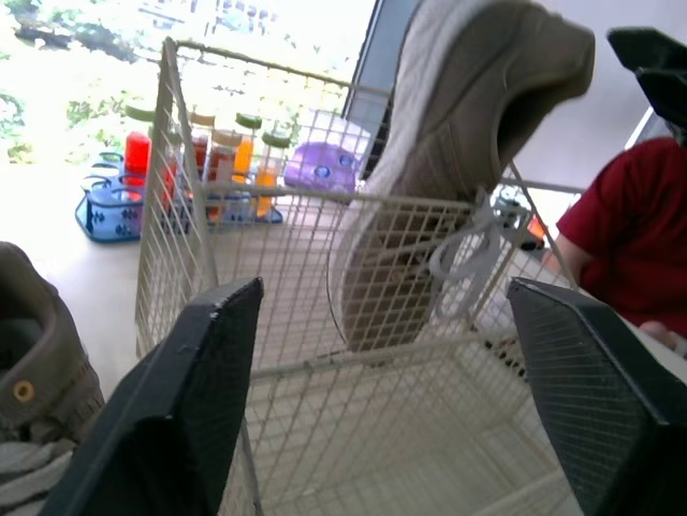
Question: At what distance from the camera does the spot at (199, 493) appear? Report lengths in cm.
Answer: Approx. 6.4 centimetres.

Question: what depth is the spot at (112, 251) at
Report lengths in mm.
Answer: Approx. 447 millimetres.

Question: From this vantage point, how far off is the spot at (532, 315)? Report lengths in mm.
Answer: Approx. 91 millimetres.

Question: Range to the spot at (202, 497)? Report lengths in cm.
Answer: Approx. 6.4 centimetres.

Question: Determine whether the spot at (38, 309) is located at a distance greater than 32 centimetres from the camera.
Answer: No.

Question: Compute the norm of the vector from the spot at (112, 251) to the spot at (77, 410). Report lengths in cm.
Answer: Approx. 27.9 centimetres.

